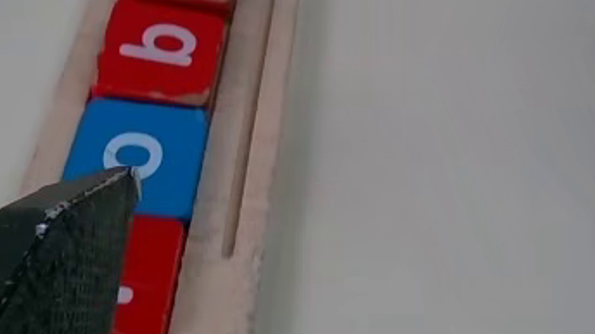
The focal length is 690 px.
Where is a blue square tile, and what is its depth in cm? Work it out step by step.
Pixel: (158, 139)
Edge pixels: (73, 145), (200, 166)
Apparent span = √((200 - 73)² + (166 - 145)²) = 129 px
Real span ≈ 3.1 cm
Depth = focal length · real span / apparent span = 690 · 3.1 / 129 = 16.6 cm
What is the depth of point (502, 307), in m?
0.165
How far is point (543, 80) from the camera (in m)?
0.204
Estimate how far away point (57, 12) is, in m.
0.196
